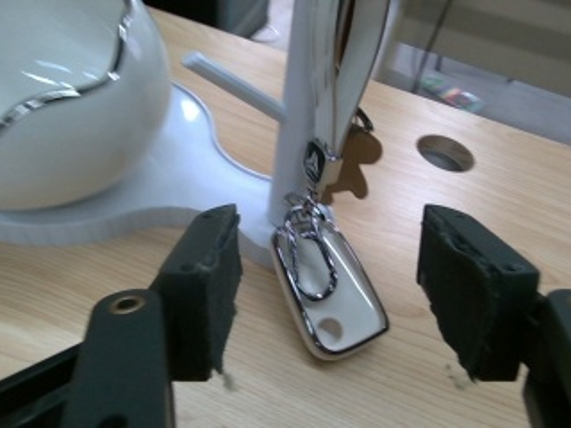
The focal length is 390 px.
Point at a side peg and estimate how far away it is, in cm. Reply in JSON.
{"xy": [229, 84], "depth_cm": 14.7}
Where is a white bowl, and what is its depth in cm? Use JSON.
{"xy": [20, 81], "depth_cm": 21.5}
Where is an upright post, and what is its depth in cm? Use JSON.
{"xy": [306, 107], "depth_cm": 16.5}
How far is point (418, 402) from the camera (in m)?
0.176
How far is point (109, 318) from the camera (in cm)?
6.3
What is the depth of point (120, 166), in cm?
18.3
